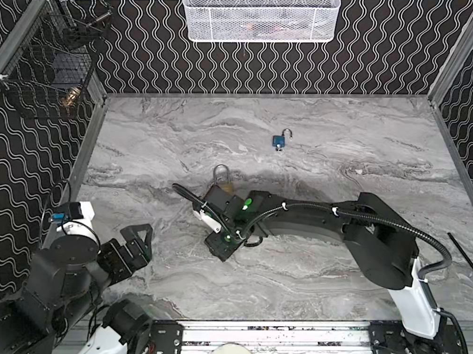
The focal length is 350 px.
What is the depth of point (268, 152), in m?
1.084
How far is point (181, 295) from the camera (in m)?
0.827
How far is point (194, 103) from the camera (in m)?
1.212
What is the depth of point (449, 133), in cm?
119.1
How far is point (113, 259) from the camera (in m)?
0.537
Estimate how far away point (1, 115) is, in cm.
78.1
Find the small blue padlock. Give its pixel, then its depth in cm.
(278, 140), 109.0 cm
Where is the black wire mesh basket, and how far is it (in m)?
(47, 73), 0.956 m
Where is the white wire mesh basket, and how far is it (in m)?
(236, 14), 0.616 m
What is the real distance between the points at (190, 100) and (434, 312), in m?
0.906
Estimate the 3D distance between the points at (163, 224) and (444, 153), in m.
0.860
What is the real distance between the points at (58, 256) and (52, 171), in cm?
64.3
